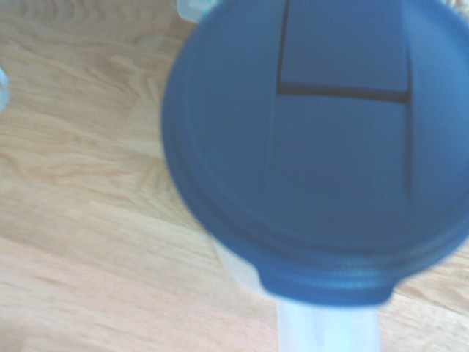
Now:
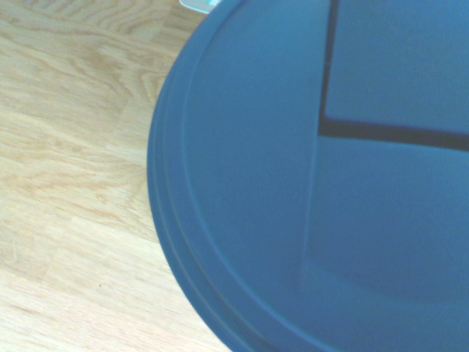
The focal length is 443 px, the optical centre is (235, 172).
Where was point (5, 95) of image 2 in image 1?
[29, 99]
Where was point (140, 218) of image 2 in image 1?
[149, 200]
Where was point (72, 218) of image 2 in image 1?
[90, 201]
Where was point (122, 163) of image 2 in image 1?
[132, 153]
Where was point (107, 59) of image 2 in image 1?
[117, 65]
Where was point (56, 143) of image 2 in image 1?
[75, 138]
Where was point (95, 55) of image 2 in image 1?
[107, 63]
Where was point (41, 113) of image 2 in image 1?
[61, 113]
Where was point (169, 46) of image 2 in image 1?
[170, 53]
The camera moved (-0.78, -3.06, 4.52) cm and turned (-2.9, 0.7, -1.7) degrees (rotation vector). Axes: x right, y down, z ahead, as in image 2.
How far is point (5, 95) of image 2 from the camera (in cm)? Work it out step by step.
In image 1: (29, 99)
Lens distortion: small
With the camera's turn undone = (29, 99) rotated by (2.9, -0.7, 1.7) degrees = (23, 69)
Shift in y = 69 - 95 = -26 px
Pixels from centre = 69 - 172 = -103 px
Depth = (focal length × move down - pixels from centre × move ahead) / shift = (443 × (-3.06) - (-103) × 4.52) / (-26) = (-1355.58 - (-465.56)) / (-26) = -890.02 / (-26) = 34.2 cm
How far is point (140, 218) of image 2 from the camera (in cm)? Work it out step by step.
In image 1: (149, 200)
Lens distortion: small
With the camera's turn undone = (149, 200) rotated by (2.9, -0.7, 1.7) degrees = (143, 175)
Shift in y = 175 - 218 = -43 px
Pixels from centre = 175 - 172 = 3 px
Depth = (focal length × move down - pixels from centre × move ahead) / shift = (443 × (-3.06) - 3 × 4.52) / (-43) = (-1355.58 - 13.56) / (-43) = -1369.14 / (-43) = 31.8 cm
